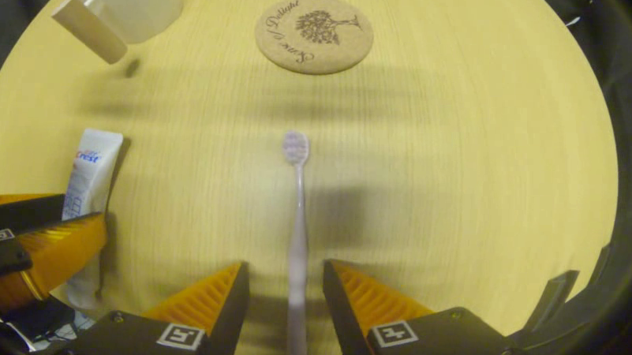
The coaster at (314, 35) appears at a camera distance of 5.8 inches.
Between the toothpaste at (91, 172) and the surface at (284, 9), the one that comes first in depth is the toothpaste at (91, 172).
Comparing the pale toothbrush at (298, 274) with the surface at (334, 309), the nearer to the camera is the surface at (334, 309).
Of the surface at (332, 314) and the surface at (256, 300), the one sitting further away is the surface at (256, 300).
